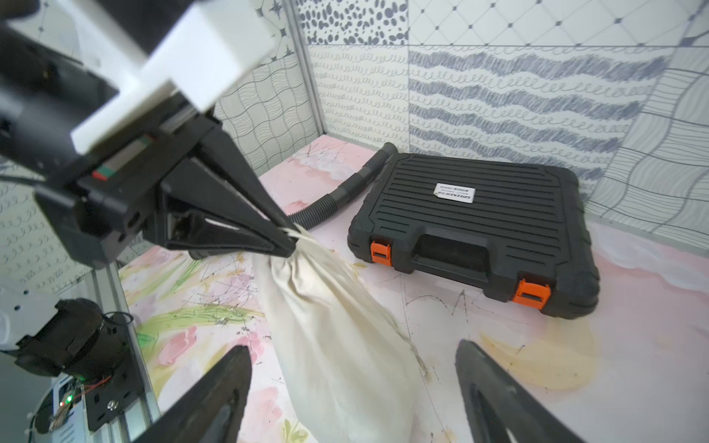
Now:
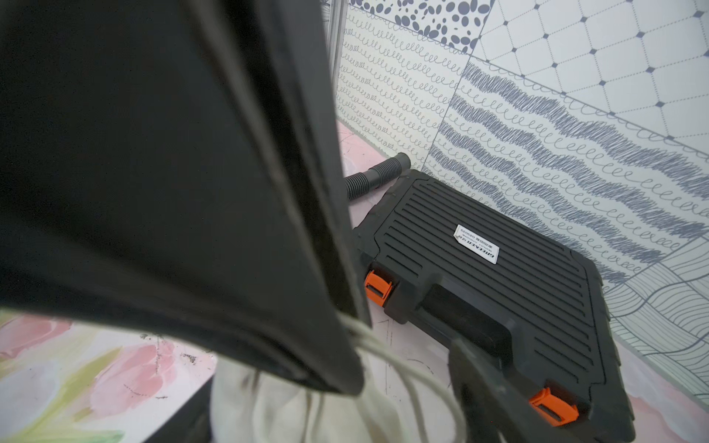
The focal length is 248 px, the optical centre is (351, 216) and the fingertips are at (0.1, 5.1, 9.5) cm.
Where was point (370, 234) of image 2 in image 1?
[366, 216]
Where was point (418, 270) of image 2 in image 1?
[406, 228]
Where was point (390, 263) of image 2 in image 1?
[384, 232]
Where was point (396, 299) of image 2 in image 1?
[396, 256]
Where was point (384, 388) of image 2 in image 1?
[404, 319]
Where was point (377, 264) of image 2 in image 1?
[375, 235]
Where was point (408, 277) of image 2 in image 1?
[399, 236]
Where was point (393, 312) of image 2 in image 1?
[400, 267]
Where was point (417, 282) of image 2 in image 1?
[406, 238]
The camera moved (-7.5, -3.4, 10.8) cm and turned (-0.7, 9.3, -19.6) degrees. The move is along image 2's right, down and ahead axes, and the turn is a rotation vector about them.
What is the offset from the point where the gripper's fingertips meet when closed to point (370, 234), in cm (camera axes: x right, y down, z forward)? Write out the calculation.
Same point in image 1: (366, 216)
Lens distortion: small
Without the rotation = (366, 216) rotated by (0.7, -9.3, 19.6) degrees = (326, 211)
Shift in x = 326 − 370 = -44 px
Pixels from centre = 326 − 351 = -25 px
Depth = (focal length × move right − pixels from centre × move ahead) / shift = (248 × (-7.5) − (-25) × 10.8) / (-44) = (-1860 − (-270)) / (-44) = -1590 / (-44) = 36.1 cm
Right of the camera ≈ 2.8 cm
Down from the camera ≈ 2.4 cm
From the fingertips = (right, down, depth) − fingertips = (2.8, 2.4, 36.1) − (0.1, 5.1, 9.5) = (2.7, -2.7, 26.6) cm
Is that point where the fingertips would close? no
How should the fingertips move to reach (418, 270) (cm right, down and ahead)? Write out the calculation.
Same point in image 1: (406, 228)
Lens distortion: small
Without the rotation = (406, 228) rotated by (0.7, -9.3, 19.6) degrees = (359, 235)
Shift in x = 359 − 418 = -59 px
Pixels from centre = 359 − 351 = 8 px
Depth = (focal length × move right − pixels from centre × move ahead) / shift = (248 × (-7.5) − 8 × 10.8) / (-59) = (-1860 − 86.4) / (-59) = -1946.4 / (-59) = 33.0 cm
Right of the camera ≈ 9.0 cm
Down from the camera ≈ 6.7 cm
From the fingertips = (right, down, depth) − fingertips = (9.0, 6.7, 33.0) − (0.1, 5.1, 9.5) = (8.9, 1.6, 23.5) cm
Is that point where the fingertips would close? no
